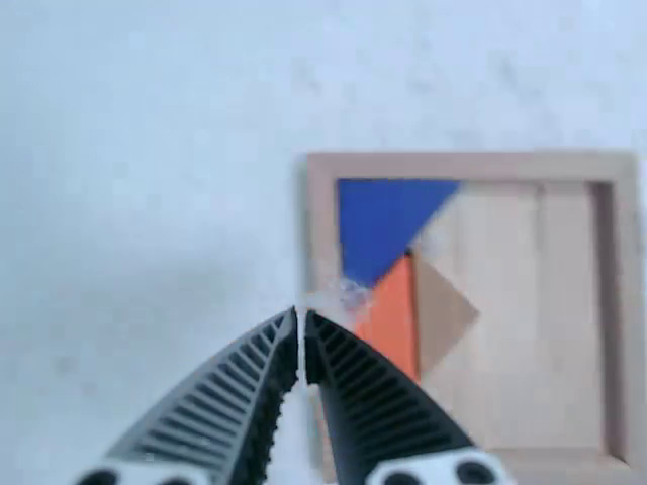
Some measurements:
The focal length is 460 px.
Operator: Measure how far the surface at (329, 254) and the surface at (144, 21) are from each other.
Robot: roughly 121 mm
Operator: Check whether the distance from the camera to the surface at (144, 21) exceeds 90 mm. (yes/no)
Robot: yes
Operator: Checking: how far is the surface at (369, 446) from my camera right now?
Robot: roughly 85 mm
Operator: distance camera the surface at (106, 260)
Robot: roughly 186 mm
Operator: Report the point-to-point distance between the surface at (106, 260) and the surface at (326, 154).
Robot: roughly 99 mm
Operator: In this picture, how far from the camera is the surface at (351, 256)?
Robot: roughly 182 mm
